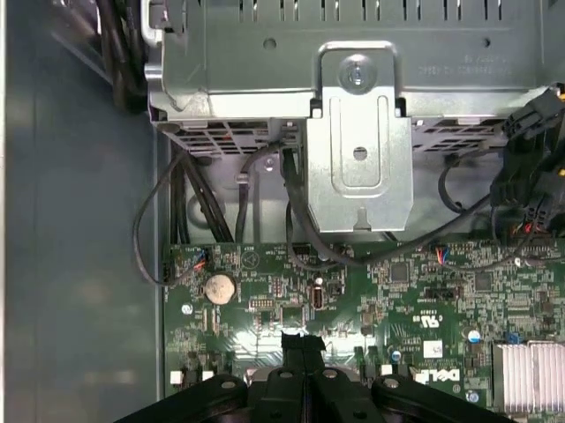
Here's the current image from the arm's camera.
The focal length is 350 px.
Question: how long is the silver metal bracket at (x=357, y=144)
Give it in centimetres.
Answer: Probably 8.8 cm.

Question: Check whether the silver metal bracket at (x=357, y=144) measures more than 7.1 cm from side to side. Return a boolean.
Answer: false

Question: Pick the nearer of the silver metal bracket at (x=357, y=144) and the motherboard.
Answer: The silver metal bracket, I think.

